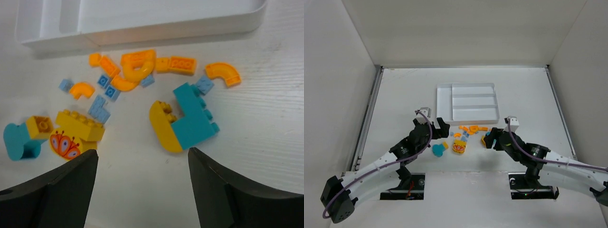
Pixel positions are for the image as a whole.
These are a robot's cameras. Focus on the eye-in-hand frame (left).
The remaining forward travel before the fingers are even with the yellow-and-teal block seen at column 185, row 122 is 0.061 m.
The off-center distance of the yellow-and-teal block seen at column 185, row 122 from the gripper centerline is 0.043 m right.
